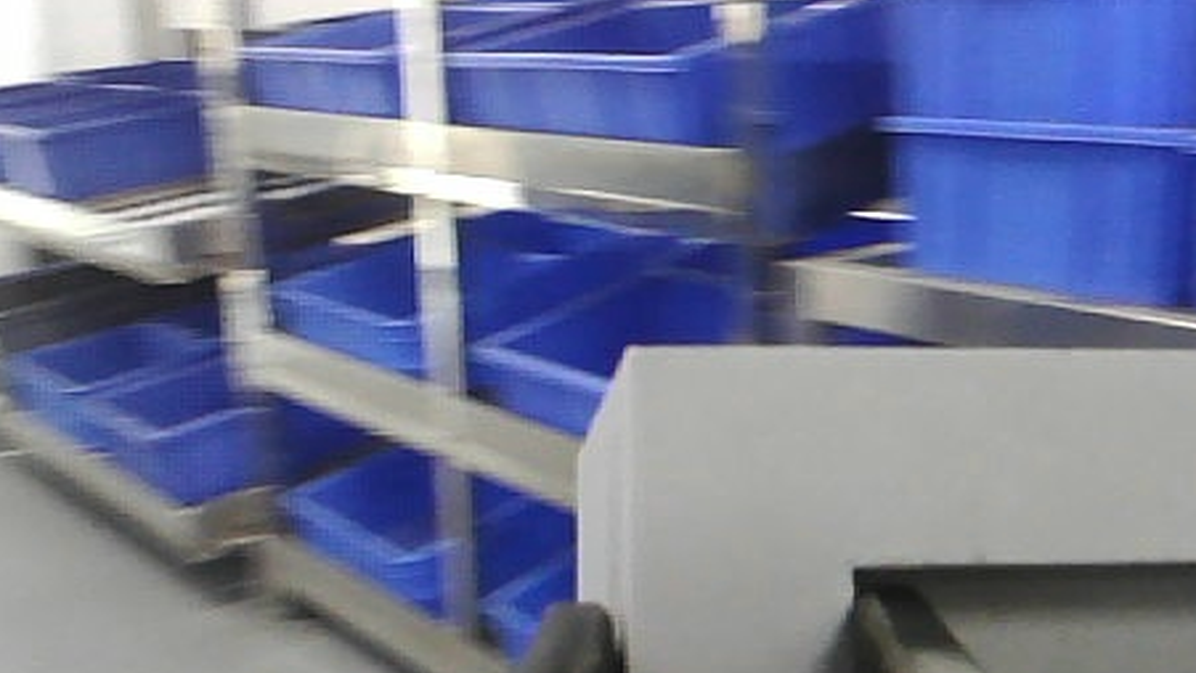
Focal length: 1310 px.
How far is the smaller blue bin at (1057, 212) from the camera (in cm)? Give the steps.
Actual size: about 29.8 cm
Opposite edges: (906, 206), (1193, 219)
Size in pixels = sqrt((1193 - 906)^2 + (219 - 206)^2) = 287 px
Depth = focal length * actual size / size in pixels = 1310 * 29.8 / 287 = 136.0 cm
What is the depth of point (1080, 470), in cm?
12.3
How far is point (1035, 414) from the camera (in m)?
0.124
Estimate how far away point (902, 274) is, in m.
1.376
